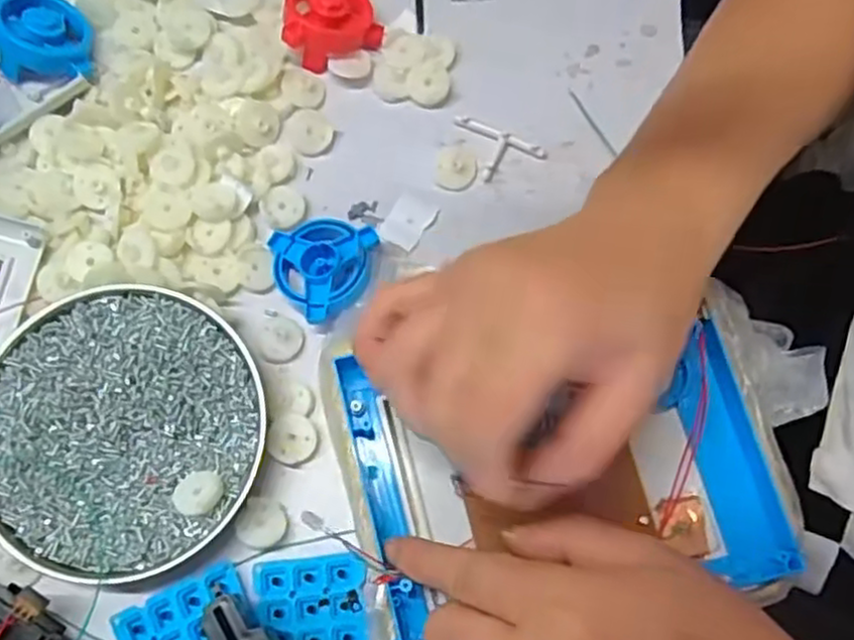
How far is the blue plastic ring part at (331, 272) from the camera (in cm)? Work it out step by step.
Endpoints: (268, 246), (379, 246)
Actual size ≈ 5.6 cm
Apparent size = 379 - 268 = 111 px
Focal length ≈ 720 px
Depth = focal length · actual size / apparent size = 720 · 5.6 / 111 = 36.3 cm
